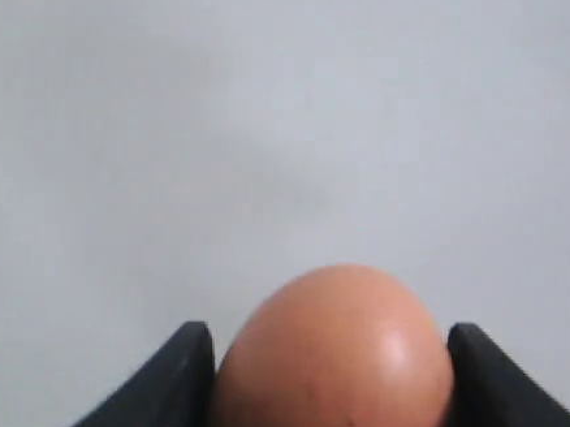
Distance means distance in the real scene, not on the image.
Can you estimate how far point (x=22, y=80) is from point (x=188, y=387)? Round it.

roughly 33 cm

What is the depth value of point (x=508, y=46)? Round it.

roughly 33 cm

How far from the camera would you say point (x=188, y=387) is? Round it.

roughly 10 cm

